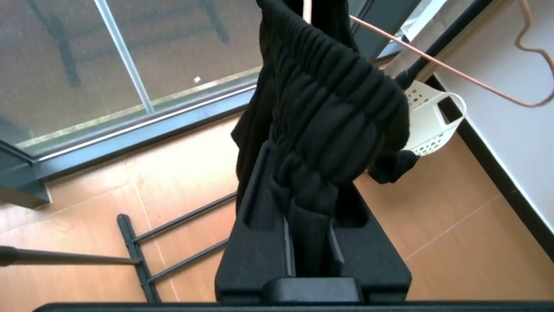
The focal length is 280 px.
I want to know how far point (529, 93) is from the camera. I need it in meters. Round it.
1.24
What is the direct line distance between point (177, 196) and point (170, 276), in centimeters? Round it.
31
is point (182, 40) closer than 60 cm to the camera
no
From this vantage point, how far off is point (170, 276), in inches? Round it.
42
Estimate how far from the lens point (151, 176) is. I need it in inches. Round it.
46
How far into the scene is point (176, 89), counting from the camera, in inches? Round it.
45
